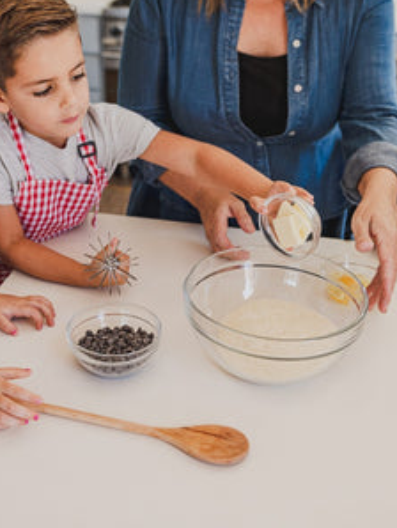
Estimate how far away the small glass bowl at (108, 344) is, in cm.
106.3
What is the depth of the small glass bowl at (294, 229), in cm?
111.5
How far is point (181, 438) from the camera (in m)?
0.868
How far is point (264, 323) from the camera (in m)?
1.104
